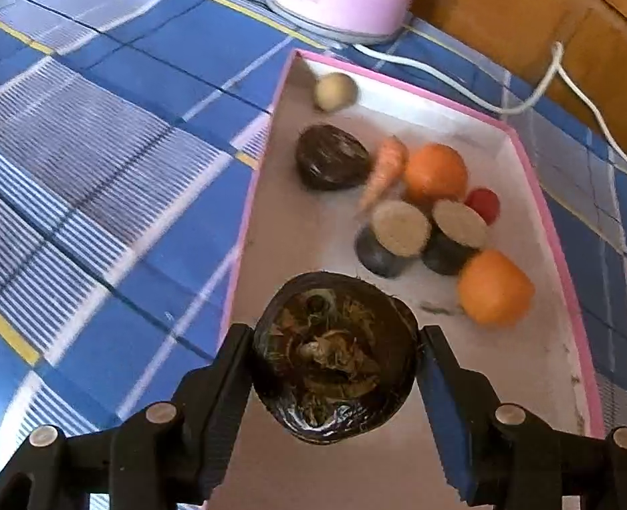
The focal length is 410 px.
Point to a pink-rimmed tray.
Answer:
(550, 215)

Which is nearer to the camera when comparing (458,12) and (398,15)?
(398,15)

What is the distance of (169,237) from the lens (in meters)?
0.187

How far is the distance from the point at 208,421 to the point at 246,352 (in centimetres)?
2.9

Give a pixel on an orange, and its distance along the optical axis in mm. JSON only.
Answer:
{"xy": [494, 287], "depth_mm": 186}

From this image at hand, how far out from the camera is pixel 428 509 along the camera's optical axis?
14.7 cm

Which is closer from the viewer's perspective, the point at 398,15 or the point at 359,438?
the point at 359,438

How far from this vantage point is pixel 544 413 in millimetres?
188

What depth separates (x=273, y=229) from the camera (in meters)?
0.204

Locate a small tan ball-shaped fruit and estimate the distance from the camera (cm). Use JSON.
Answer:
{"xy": [335, 91], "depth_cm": 25.7}

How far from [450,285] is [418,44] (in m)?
0.297

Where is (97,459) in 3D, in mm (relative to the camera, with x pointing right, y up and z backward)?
(-43, -41, -66)

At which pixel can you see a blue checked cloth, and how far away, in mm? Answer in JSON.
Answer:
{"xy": [23, 187], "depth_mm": 173}

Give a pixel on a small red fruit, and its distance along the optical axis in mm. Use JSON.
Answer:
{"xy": [483, 203], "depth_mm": 236}

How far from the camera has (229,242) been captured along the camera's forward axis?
196 millimetres

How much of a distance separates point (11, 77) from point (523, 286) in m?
0.350

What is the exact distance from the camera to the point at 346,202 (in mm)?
228

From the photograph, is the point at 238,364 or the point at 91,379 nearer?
the point at 238,364

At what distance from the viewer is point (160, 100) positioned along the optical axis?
23.7cm

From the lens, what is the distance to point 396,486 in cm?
15.1

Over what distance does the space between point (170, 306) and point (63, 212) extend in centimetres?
7.4

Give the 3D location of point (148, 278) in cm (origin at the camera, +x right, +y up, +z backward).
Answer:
(-7.3, -1.1, -17.1)

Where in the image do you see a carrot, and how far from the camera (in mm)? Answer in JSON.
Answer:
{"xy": [386, 180], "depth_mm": 230}
